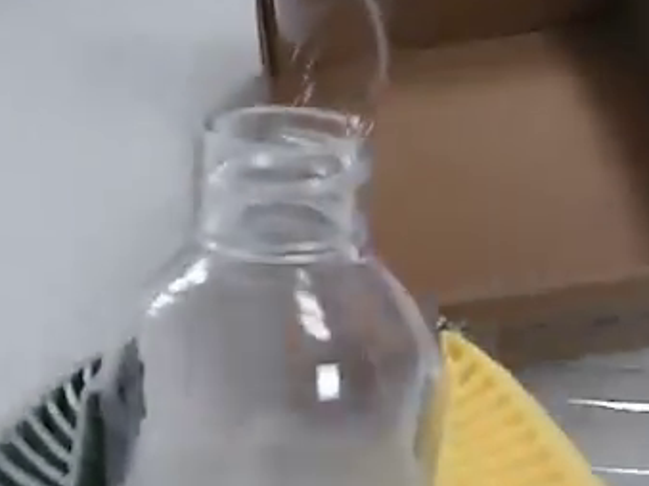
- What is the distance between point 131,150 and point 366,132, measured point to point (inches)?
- around 4.0 in
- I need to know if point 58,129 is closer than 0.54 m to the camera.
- yep
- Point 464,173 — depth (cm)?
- around 35.7 cm
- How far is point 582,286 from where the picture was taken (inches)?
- around 10.4 in
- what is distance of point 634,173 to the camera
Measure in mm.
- around 352 mm
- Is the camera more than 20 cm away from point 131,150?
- yep
